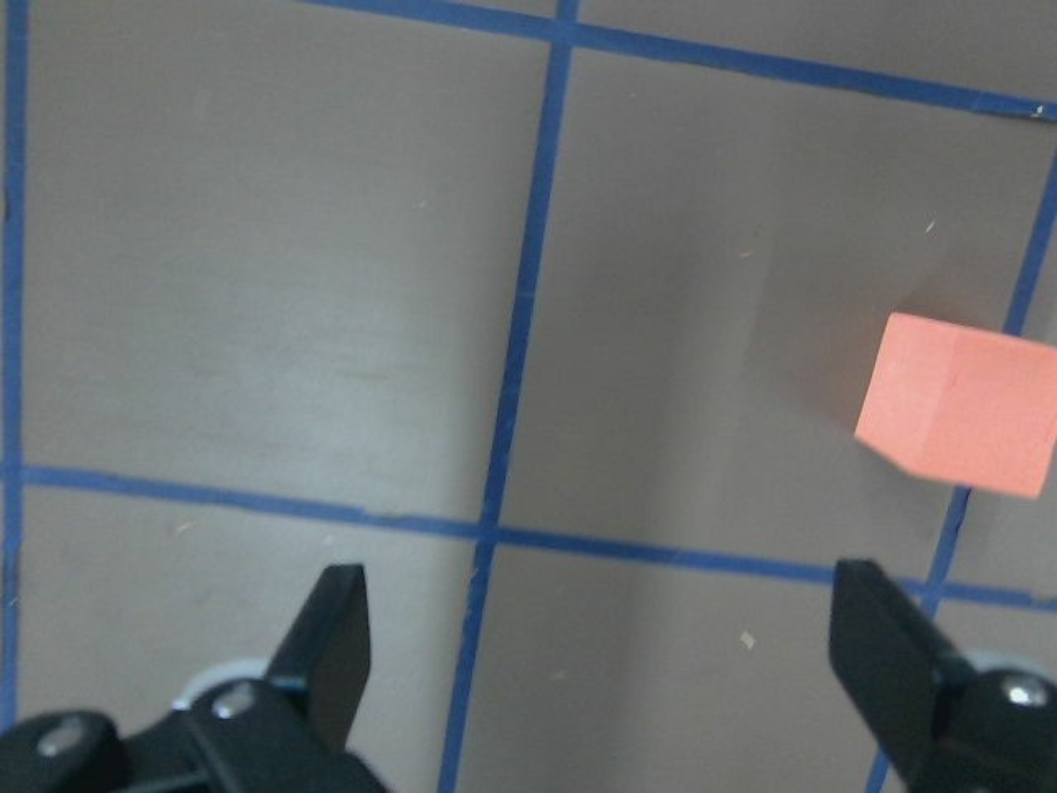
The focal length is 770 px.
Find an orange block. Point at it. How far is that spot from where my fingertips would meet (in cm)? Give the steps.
Where the fingertips would meet: at (597, 581), depth ≈ 15.9 cm
Orange block: at (960, 408), depth ≈ 32.5 cm
Ahead = object depth - fingertip depth = 32.5 - 15.9 = 16.6 cm
Right of the fingertips ≈ 16.5 cm
Down from the fingertips ≈ -3.2 cm
Total distance = sqrt(ahead^2 + right^2 + down^2) = sqrt(16.6^2 + 16.5^2 + (-3.2)^2) = 23.6 cm
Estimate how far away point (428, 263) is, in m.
0.364
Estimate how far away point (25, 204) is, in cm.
35.3
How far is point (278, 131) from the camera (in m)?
0.349
